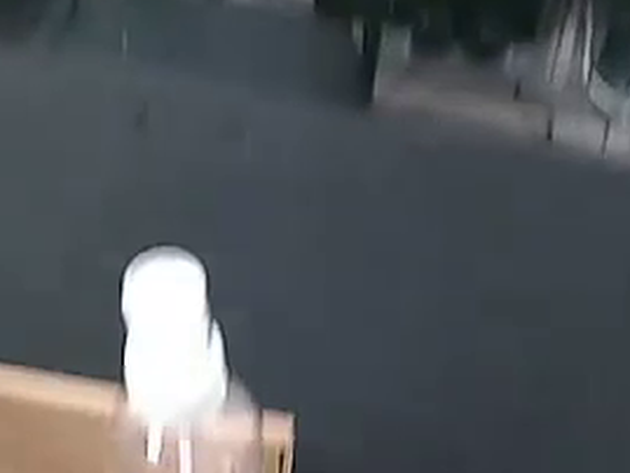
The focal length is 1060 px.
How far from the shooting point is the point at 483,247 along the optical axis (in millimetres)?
421

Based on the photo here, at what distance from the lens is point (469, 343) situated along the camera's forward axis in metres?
0.389

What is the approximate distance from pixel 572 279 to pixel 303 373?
11.4 cm

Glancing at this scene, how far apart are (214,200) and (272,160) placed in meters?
0.033

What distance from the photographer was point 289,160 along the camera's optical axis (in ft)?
1.484

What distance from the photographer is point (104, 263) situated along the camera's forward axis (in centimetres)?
41.0

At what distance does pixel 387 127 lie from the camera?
468mm

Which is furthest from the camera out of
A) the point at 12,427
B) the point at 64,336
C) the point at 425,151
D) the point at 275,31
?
the point at 275,31

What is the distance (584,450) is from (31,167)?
0.813 feet

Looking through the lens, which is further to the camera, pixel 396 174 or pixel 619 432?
pixel 396 174

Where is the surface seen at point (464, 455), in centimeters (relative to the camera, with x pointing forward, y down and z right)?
(35.5, 7.4, 5.1)

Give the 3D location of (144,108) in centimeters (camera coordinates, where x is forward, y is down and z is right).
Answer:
(47.2, -5.5, -7.5)

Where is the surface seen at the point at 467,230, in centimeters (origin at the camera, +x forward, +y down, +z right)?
(42.7, -0.2, 6.1)

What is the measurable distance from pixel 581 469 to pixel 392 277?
0.104 meters

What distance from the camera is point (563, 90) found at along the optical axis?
5.132 ft

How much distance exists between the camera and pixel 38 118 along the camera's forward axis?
46.6 cm

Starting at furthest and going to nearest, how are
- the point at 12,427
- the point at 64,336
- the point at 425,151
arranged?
1. the point at 425,151
2. the point at 64,336
3. the point at 12,427

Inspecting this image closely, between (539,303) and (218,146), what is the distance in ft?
0.497

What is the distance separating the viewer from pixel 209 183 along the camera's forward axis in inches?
17.40

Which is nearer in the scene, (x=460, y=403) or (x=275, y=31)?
(x=460, y=403)

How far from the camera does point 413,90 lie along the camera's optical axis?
1551 mm

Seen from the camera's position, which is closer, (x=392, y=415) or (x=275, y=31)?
(x=392, y=415)

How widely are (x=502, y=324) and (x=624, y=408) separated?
0.054 m
